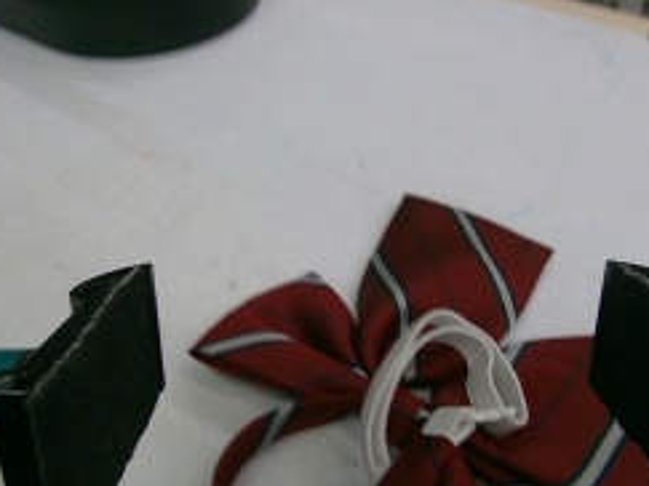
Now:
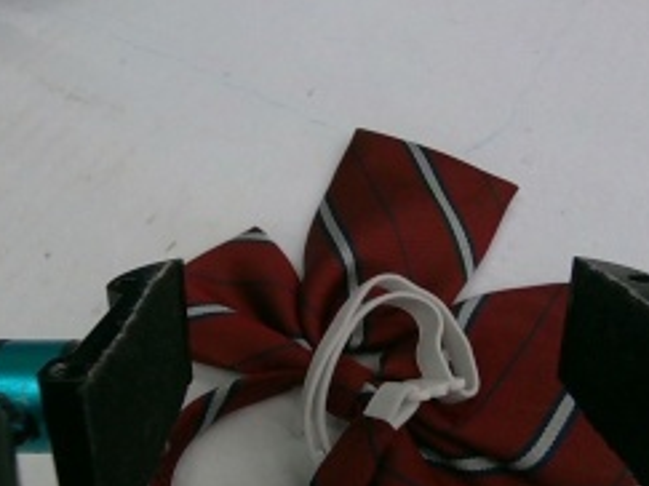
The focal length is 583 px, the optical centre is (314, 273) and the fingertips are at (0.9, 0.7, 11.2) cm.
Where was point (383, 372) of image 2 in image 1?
[435, 403]
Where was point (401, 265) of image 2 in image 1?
[450, 310]
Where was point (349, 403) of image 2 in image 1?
[404, 429]
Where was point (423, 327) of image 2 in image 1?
[472, 362]
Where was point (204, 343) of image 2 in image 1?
[268, 366]
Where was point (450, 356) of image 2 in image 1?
[499, 387]
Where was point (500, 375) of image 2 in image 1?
[546, 410]
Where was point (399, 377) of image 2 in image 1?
[453, 404]
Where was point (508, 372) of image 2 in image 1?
[554, 408]
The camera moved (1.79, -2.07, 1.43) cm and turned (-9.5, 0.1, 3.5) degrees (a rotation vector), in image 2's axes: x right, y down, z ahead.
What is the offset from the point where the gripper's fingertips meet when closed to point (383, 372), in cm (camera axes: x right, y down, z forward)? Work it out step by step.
In image 1: (435, 403)
Lens distortion: small
Without the rotation = (435, 403) rotated by (9.5, -0.1, -3.5) degrees = (436, 297)
Disparity in y = 297 - 372 = -75 px
Pixels from centre = 297 - 273 = 24 px
Depth = (focal length × move down - pixels from centre × move ahead) / disparity = (583 × (-2.07) - 24 × 1.43) / (-75) = (-1206.81 - 34.32) / (-75) = -1241.13 / (-75) = 16.5 cm
Right of the camera = (x - centre x) × depth / focal length = (383 - 314) × 16.5 / 583 = 2.0 cm
Down from the camera = (y - centre y) × depth / focal length = (372 - 273) × 16.5 / 583 = 2.8 cm
From the fingertips = (right, down, depth) - fingertips = (2.0, 2.8, 16.5) - (0.9, 0.7, 11.2) = (1.1, 2.1, 5.3) cm
Between the fingers? no
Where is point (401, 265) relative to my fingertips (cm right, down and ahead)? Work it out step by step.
In image 1: (450, 310)
Lens distortion: small
Without the rotation = (450, 310) rotated by (9.5, -0.1, -3.5) degrees = (449, 205)
Disparity in y = 205 - 265 = -60 px
Pixels from centre = 205 - 273 = -68 px
Depth = (focal length × move down - pixels from centre × move ahead) / disparity = (583 × (-2.07) - (-68) × 1.43) / (-60) = (-1206.81 - (-97.24)) / (-60) = -1109.57 / (-60) = 18.5 cm
Right of the camera = (x - centre x) × depth / focal length = (401 - 314) × 18.5 / 583 = 2.8 cm
Down from the camera = (y - centre y) × depth / focal length = (265 - 273) × 18.5 / 583 = -0.3 cm
From the fingertips = (right, down, depth) - fingertips = (2.8, -0.3, 18.5) - (0.9, 0.7, 11.2) = (1.9, -1.0, 7.3) cm
Between the fingers? no
